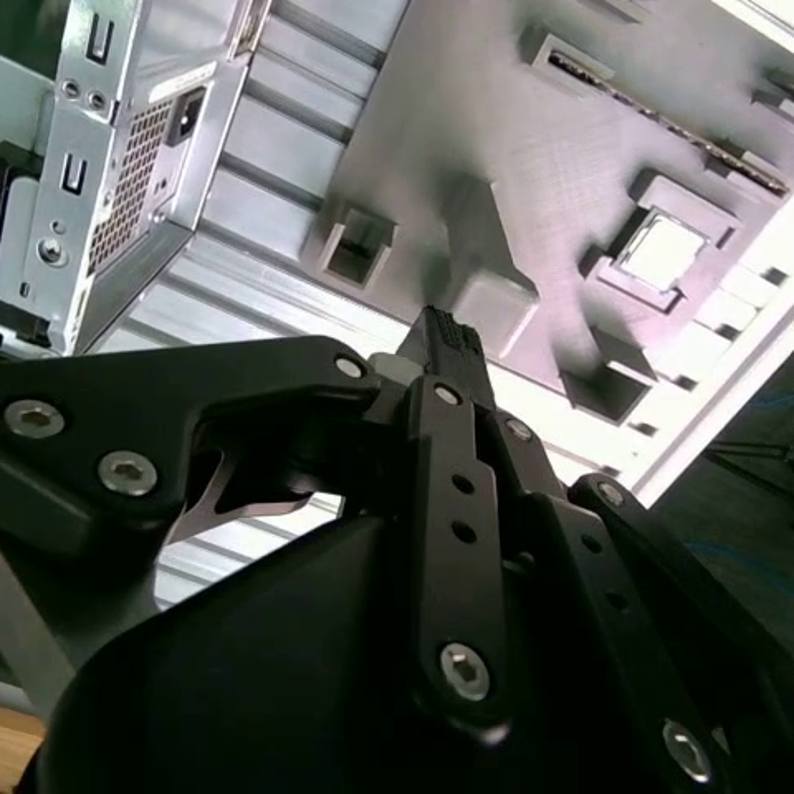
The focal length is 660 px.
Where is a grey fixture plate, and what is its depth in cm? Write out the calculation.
Pixel: (462, 106)
Edge pixels: (377, 79), (744, 247)
Apparent size = √((744 - 377)² + (247 - 79)²) = 404 px
True size ≈ 21.6 cm
Depth = focal length · true size / apparent size = 660 · 21.6 / 404 = 35.3 cm
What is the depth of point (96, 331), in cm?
25.5
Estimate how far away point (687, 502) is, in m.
1.539
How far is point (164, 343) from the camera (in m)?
0.411
